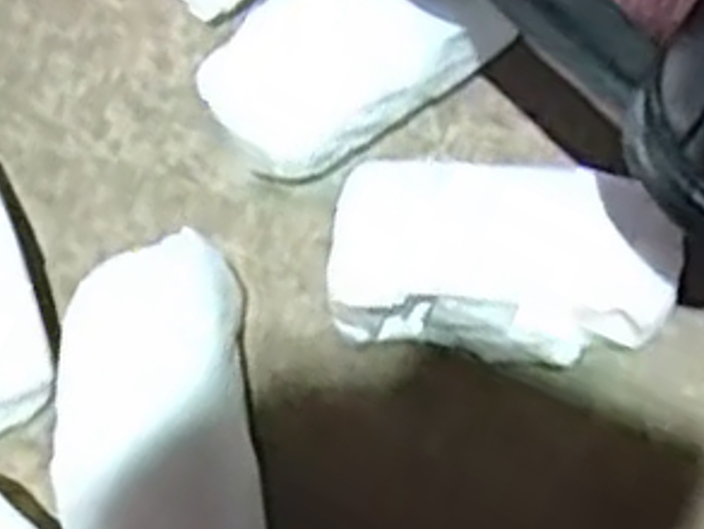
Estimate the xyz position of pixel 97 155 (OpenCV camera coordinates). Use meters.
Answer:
(-0.099, -0.042, 0.585)

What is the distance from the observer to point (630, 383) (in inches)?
21.46

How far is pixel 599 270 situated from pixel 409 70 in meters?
0.096

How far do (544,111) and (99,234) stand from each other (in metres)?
0.175

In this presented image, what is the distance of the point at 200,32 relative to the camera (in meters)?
0.599

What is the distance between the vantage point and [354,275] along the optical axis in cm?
51.4

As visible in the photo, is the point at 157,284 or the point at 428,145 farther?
the point at 428,145

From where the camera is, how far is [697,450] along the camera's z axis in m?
0.528

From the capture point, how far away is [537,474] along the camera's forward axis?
516 millimetres

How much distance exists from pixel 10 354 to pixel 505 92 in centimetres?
21.0

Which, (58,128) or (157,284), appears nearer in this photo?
(157,284)

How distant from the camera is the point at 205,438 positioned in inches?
19.45

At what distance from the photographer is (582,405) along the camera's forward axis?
1.737ft

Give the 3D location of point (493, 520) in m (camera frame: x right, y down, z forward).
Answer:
(0.047, 0.085, 0.509)

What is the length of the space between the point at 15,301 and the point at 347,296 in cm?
11.6

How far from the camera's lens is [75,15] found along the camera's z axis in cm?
60.8

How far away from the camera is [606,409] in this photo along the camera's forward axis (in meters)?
0.530

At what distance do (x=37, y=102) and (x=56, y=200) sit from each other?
4.3 centimetres

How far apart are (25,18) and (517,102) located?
0.657 feet

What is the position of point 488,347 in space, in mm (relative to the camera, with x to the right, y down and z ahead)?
(46, 28, 520)

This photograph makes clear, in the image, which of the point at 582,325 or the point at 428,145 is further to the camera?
the point at 428,145
